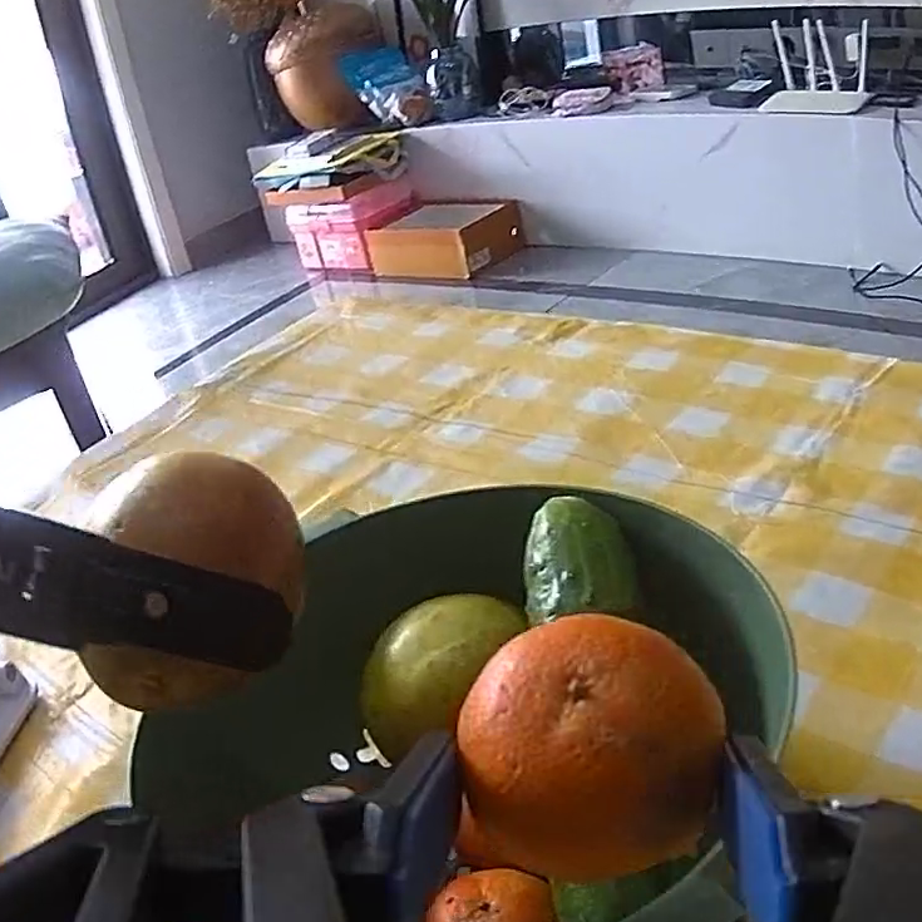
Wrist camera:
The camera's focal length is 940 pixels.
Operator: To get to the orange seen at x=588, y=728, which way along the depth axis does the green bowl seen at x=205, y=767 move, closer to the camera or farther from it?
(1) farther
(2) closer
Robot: 2
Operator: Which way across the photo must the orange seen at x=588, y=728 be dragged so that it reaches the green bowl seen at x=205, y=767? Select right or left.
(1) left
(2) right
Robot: 1
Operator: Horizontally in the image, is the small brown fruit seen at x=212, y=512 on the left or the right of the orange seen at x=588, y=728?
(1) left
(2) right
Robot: 1
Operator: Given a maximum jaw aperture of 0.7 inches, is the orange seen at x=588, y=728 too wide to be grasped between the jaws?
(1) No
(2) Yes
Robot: 2
